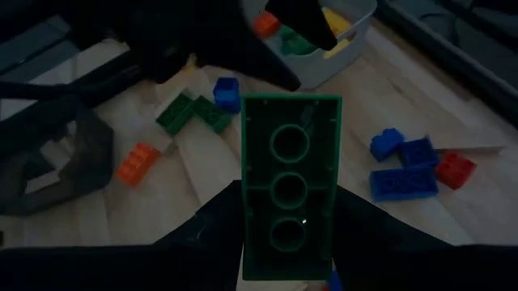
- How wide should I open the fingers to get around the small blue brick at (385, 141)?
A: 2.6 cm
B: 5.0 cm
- A
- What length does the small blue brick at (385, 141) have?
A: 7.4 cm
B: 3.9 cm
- B
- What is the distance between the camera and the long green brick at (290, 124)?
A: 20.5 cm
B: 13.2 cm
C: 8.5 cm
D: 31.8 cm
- C
